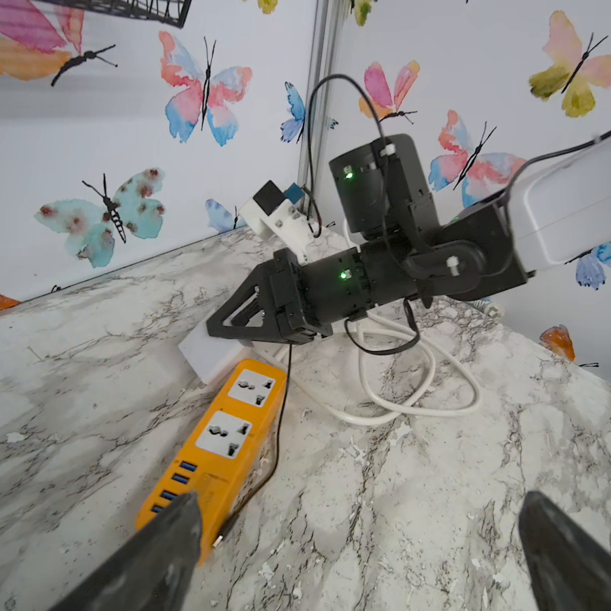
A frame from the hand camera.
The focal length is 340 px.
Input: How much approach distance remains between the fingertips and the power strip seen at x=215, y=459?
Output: About 4.9in.
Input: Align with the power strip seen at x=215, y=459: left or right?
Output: Left.
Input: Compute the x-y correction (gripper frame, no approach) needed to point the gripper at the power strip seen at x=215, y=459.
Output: Left 4.2in, down 4.9in.
